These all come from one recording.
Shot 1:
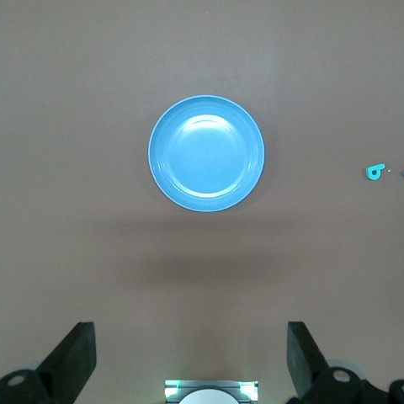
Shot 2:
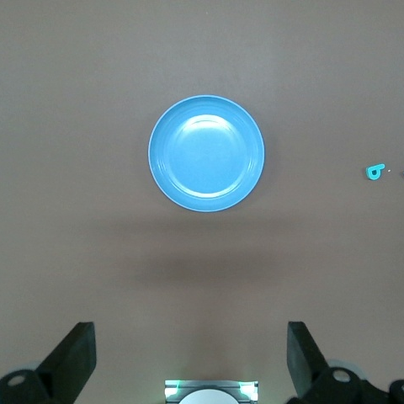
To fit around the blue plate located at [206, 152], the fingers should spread 8 inches.
